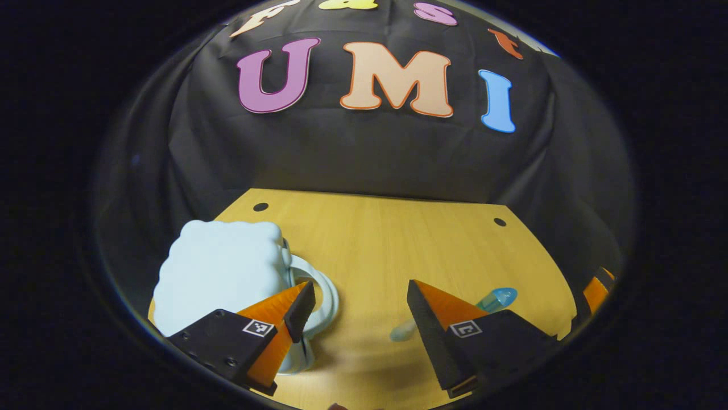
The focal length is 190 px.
1. how much further is the spot at (458, 237) than the spot at (358, 336) from the cam
(1) 4.6 in
(2) 9.0 in
(2) 9.0 in
2. Under 10 in from the camera, the spot at (271, 144)?
(1) Yes
(2) No
(2) No
3. I need to know which is nearer the camera, the spot at (471, 104) or the spot at (219, 245).
(1) the spot at (219, 245)
(2) the spot at (471, 104)
(1) the spot at (219, 245)
4. Tell me the distance between the camera and the spot at (338, 80).
(1) 8.9 in
(2) 15.2 in
(2) 15.2 in
